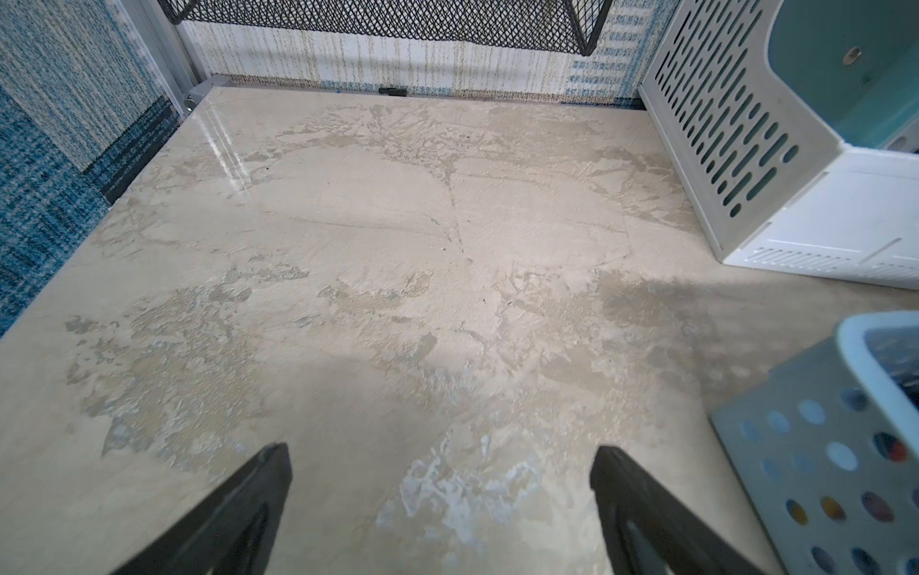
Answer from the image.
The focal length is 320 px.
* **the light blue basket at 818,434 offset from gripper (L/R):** 14 centimetres right
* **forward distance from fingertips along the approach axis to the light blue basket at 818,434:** 2 centimetres
